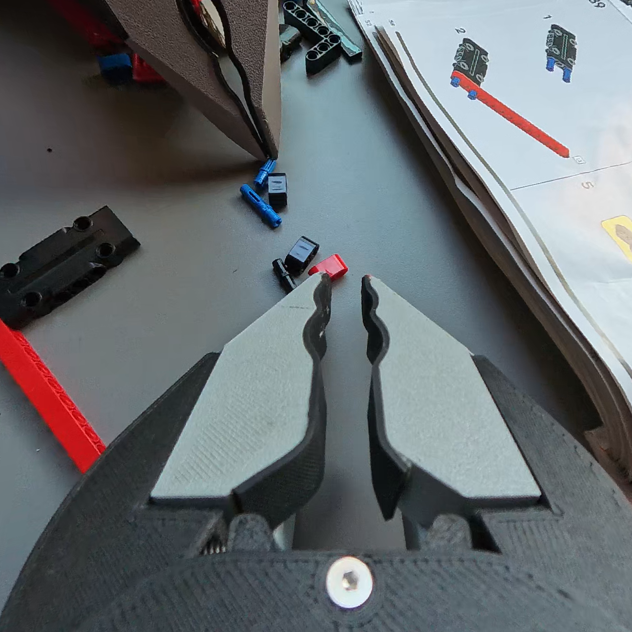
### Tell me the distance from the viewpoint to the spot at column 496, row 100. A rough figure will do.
approximately 17 centimetres

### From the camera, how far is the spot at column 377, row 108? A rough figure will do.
approximately 20 centimetres

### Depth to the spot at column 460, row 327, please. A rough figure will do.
approximately 16 centimetres

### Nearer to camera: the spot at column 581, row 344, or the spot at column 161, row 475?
the spot at column 161, row 475

